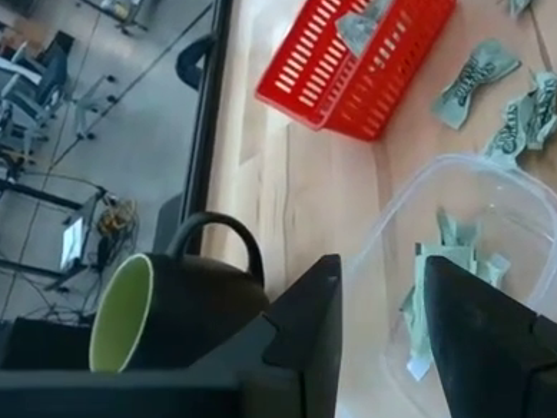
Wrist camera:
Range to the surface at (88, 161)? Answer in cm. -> It's 406.8 cm away.
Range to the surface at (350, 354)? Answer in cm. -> It's 29.6 cm away.
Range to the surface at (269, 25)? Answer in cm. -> It's 53.6 cm away.
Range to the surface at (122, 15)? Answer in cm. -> It's 396.7 cm away.
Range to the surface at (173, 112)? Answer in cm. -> It's 301.8 cm away.
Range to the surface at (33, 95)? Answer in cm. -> It's 404.9 cm away.
